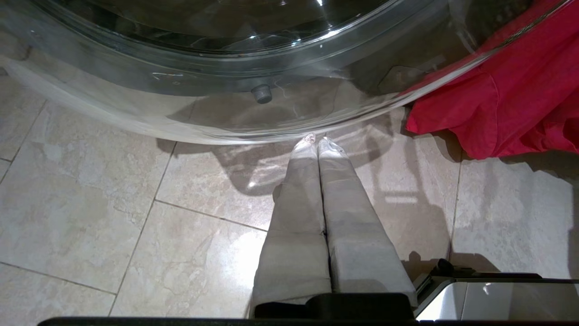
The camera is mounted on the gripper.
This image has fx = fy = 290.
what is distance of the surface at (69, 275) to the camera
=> 612 mm.
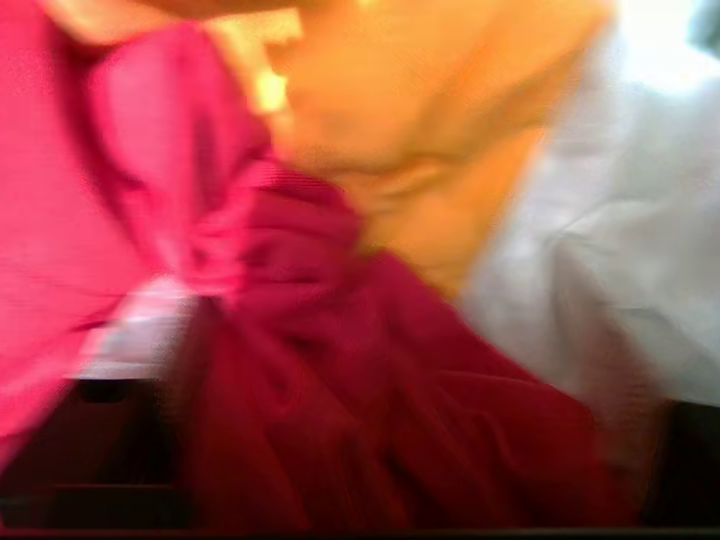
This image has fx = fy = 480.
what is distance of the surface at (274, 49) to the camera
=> 106 mm.
